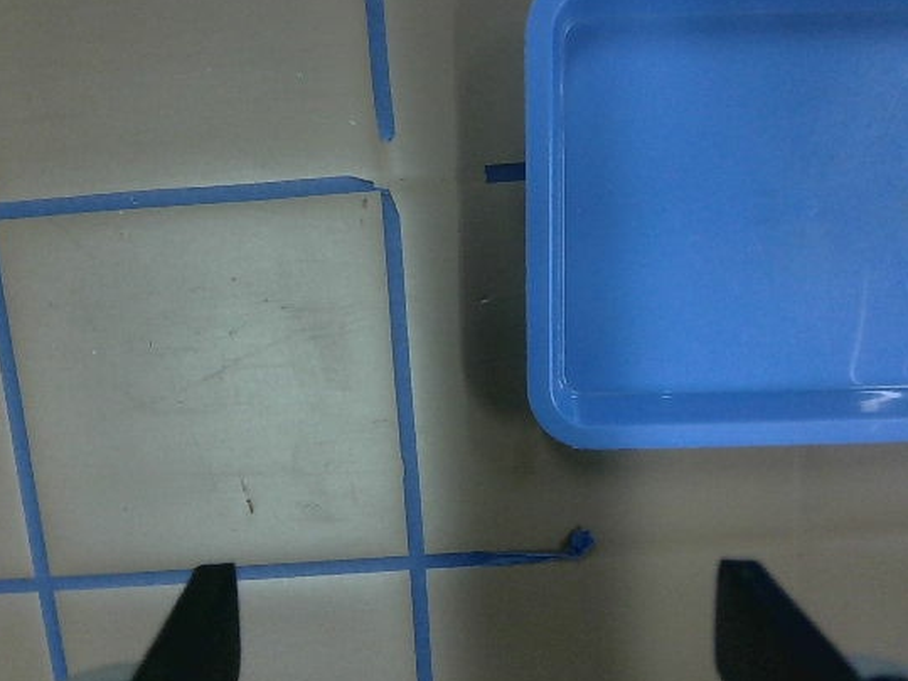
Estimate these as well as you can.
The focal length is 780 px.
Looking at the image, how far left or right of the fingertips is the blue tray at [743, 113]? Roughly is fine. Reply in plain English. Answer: 0.17 m to the right, roughly.
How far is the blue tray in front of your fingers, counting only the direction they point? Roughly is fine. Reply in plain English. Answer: That'd be 0.30 m.
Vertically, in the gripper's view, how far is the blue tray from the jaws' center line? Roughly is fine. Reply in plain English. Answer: Target offset 0.12 m up.
